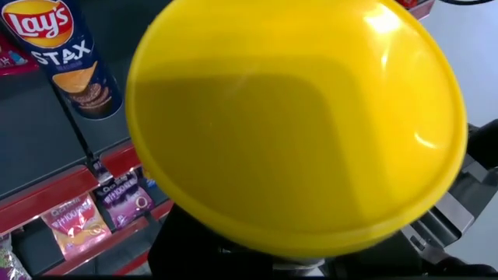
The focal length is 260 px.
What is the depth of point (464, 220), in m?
0.469
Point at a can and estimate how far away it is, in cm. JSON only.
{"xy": [45, 22], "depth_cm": 22.0}
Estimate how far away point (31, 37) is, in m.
0.227
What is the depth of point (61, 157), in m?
0.330
